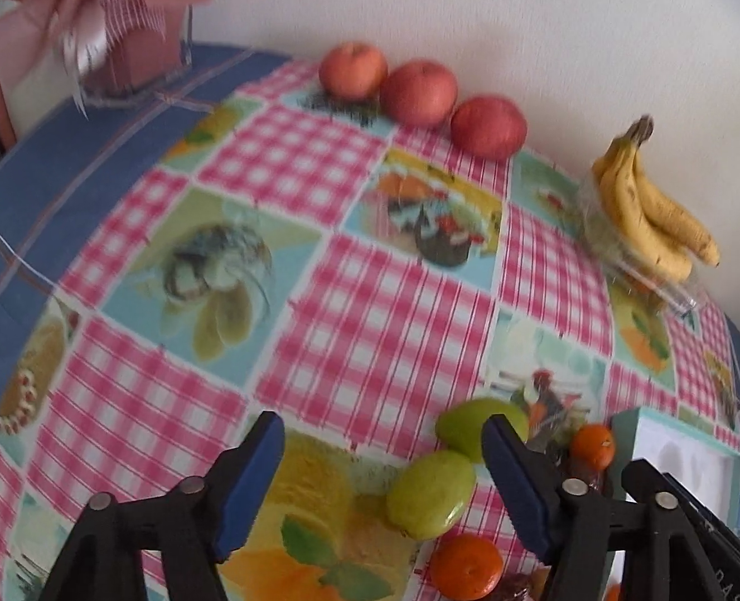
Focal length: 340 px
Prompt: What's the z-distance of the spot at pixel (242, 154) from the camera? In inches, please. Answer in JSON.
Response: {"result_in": 9.6}

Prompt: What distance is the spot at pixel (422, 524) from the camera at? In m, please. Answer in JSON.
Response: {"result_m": 0.128}

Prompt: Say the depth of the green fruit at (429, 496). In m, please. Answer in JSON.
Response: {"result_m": 0.133}

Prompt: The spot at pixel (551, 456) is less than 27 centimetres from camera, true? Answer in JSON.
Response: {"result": true}

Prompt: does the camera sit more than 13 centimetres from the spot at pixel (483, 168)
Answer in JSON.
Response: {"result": true}

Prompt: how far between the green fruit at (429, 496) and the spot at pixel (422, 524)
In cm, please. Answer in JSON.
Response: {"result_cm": 1.4}

